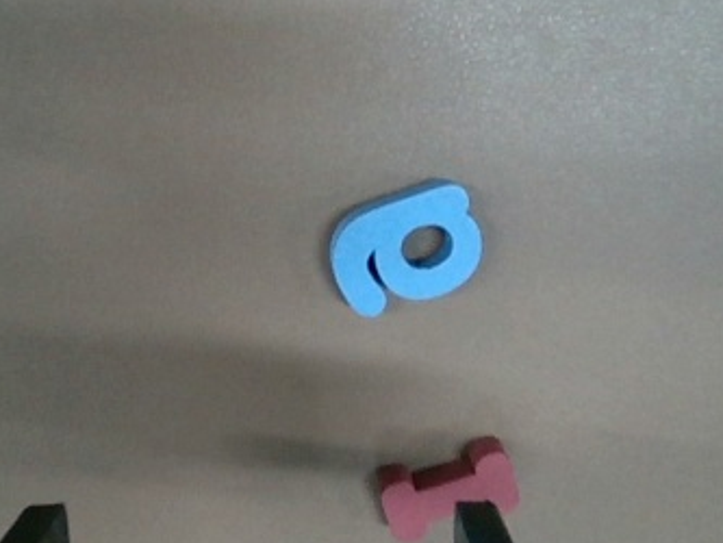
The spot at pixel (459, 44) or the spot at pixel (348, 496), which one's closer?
The spot at pixel (459, 44) is closer.
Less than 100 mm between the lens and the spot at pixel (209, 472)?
No
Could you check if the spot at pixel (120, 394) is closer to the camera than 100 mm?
No
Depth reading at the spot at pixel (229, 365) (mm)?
The spot at pixel (229, 365) sits about 197 mm away.
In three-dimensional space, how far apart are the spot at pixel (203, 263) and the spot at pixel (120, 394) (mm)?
approx 38 mm
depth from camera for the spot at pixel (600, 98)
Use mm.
Roughly 186 mm from the viewpoint.
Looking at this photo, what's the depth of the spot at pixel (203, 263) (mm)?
That's 190 mm.
